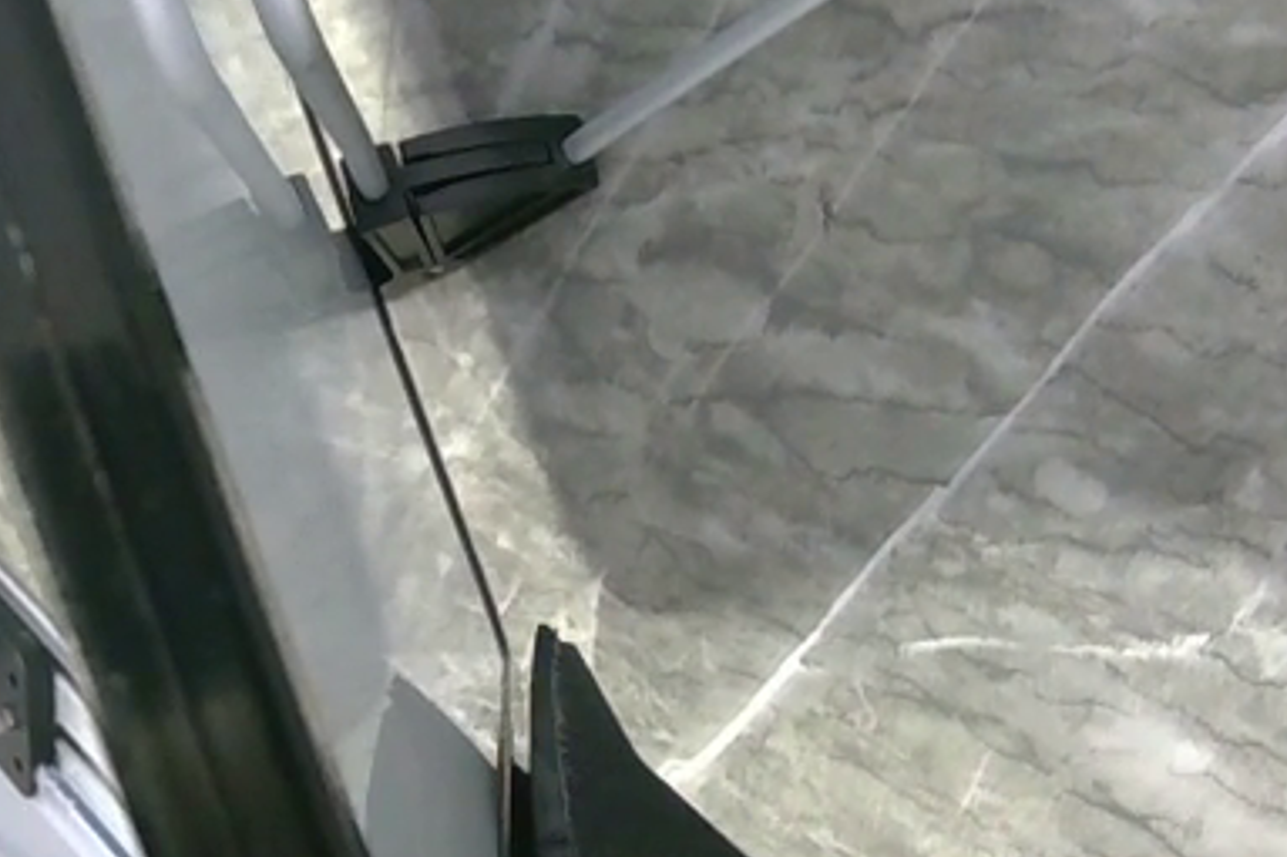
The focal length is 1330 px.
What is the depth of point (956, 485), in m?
0.194
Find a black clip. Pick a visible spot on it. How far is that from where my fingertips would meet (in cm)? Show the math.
Where the fingertips would meet: pixel (490, 668), depth: about 14.9 cm
Black clip: pixel (478, 183), depth: about 22.9 cm
Forward = object depth - fingertip depth = 22.9 - 14.9 = 8.0 cm
Right of the fingertips: about -0.5 cm
Down from the fingertips: about -7.4 cm
Total distance = sqrt(forward^2 + right^2 + down^2) = sqrt(8.0^2 + (-0.5)^2 + (-7.4)^2) = 10.9 cm
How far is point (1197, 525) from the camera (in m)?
0.170
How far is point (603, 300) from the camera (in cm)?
23.4
